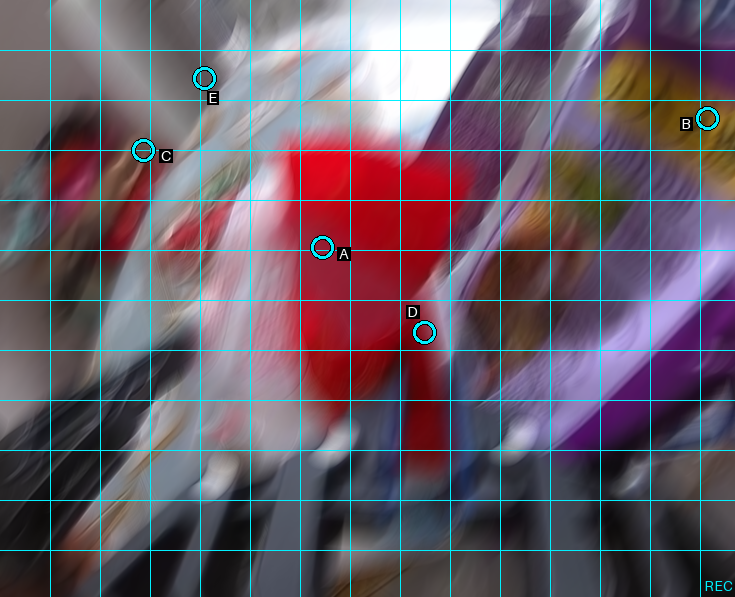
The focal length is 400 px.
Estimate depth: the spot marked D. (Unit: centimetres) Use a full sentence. In this image, the depth of the spot marked D is roughly 10.9 cm.
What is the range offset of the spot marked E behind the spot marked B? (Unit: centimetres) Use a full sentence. Relative to the spot marked B, the spot marked E is further back by 103.8 cm.
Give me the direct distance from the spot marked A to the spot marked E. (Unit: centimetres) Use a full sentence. Measured point to point, the spot marked A and the spot marked E are 133.0 cm apart.
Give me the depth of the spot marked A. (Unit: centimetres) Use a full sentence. The spot marked A lies at roughly 10.7 cm from the camera.
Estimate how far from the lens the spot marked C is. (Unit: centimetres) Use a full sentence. The spot marked C sits 99.4 cm from the camera.
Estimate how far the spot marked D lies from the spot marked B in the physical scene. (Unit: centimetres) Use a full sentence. The straight-line distance between the spot marked B and the spot marked D is 9.2 cm.
